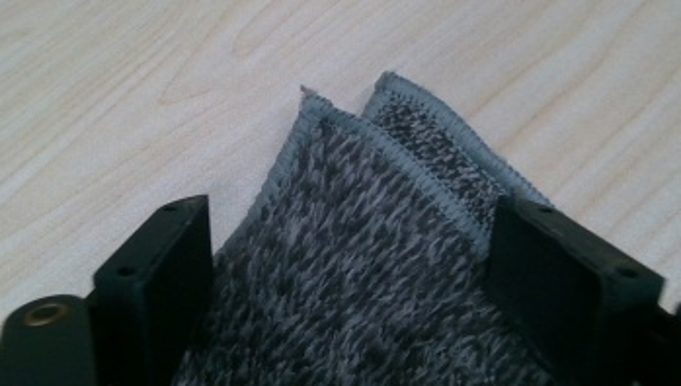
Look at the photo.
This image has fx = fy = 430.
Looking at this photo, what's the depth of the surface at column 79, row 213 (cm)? 11.4 centimeters
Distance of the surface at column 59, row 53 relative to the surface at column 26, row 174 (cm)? 4.1 centimeters
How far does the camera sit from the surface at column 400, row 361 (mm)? 87 millimeters
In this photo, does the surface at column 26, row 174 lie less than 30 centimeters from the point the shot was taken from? Yep
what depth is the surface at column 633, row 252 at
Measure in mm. 111 millimeters
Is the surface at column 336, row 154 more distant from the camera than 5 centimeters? Yep
